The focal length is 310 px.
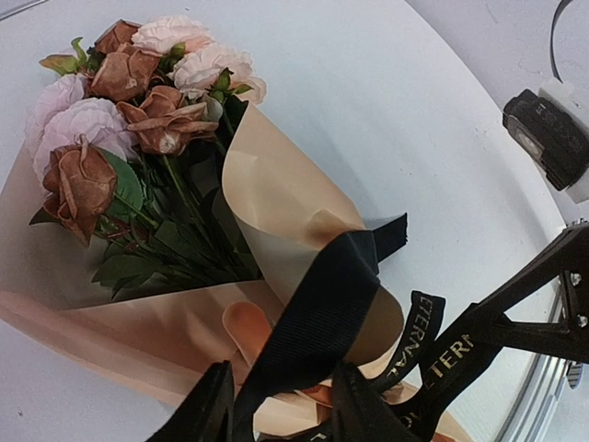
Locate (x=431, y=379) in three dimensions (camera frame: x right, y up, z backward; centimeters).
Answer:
(8.0, -9.1, -14.5)

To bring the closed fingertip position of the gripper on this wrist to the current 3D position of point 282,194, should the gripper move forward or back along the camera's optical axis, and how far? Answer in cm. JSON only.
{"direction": "forward", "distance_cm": 5.7}

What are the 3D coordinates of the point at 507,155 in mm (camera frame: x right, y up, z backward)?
(369, 100, -428)

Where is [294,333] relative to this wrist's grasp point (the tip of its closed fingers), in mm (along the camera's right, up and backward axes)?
(2, 14, -1)

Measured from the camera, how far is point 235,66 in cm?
20.9

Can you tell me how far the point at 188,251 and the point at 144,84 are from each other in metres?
0.118

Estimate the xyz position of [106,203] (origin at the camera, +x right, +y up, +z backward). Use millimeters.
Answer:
(-93, 6, -143)

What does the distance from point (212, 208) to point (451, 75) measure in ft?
1.564

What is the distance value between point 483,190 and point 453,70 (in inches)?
9.56

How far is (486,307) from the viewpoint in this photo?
13.3 cm

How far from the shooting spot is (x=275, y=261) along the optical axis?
127 millimetres

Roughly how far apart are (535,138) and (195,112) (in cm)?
17.9

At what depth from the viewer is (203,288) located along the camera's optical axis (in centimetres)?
16.8

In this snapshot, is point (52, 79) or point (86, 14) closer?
point (52, 79)

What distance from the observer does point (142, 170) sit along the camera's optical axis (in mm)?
174

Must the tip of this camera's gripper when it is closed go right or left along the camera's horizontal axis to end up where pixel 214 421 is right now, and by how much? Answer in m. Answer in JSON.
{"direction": "left", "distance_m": 0.019}

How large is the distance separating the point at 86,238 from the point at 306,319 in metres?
0.127

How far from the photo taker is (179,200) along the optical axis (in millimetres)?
178

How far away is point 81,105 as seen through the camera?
0.482 ft

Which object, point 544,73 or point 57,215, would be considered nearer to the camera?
point 57,215

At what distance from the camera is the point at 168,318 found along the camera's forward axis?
157 millimetres

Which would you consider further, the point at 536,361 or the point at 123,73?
the point at 536,361

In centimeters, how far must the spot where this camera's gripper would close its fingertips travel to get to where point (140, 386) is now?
6.4

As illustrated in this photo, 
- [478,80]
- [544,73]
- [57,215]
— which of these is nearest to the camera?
[57,215]

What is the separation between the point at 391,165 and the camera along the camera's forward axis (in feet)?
1.002

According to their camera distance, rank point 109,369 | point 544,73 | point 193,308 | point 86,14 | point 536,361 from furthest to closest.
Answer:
point 544,73, point 536,361, point 86,14, point 193,308, point 109,369

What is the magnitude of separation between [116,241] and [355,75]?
1.018ft
